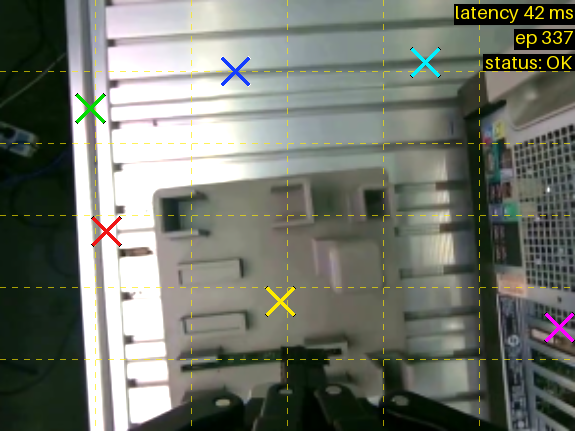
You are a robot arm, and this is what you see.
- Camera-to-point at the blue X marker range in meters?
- I'd say 0.360 metres.
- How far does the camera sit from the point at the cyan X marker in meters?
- Its depth is about 0.369 metres.
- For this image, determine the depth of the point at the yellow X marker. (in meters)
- The camera is 0.343 metres from the point at the yellow X marker.
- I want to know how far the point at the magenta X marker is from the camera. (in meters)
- It's 0.290 metres away.
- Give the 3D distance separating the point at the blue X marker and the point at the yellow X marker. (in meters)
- Somewhere around 0.218 metres.
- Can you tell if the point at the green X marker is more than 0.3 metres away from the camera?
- Yes
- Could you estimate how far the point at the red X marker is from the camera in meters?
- I'd say 0.346 metres.
